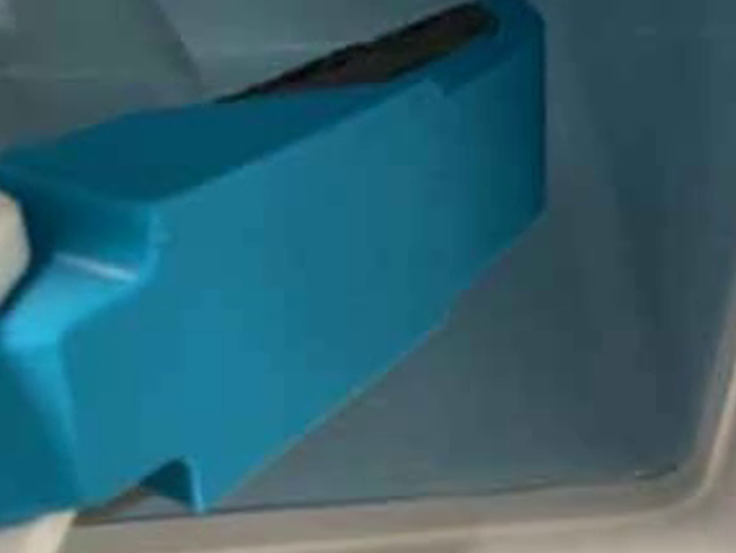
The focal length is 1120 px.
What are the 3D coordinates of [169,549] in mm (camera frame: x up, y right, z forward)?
(-42, -30, 181)

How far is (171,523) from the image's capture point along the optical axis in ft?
0.604

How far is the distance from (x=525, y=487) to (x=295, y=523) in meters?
0.038

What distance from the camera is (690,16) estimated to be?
6.47 inches

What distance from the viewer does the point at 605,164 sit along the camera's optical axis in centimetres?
22.1

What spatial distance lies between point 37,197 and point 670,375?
5.08 inches

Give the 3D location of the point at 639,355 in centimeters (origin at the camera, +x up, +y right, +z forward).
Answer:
(-1.4, 4.9, 19.9)

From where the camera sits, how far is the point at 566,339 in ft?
0.670

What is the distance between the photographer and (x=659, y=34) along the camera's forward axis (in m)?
0.181

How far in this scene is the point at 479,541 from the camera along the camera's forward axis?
0.588ft

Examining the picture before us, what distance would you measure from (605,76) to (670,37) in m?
0.043

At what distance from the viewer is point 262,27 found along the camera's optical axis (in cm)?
26.0

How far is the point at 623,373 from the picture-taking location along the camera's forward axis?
0.197 meters

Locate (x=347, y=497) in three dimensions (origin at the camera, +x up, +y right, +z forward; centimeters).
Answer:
(-3.6, -0.3, 18.6)

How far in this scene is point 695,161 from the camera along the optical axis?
0.166 meters

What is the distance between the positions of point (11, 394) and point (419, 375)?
13.0 cm
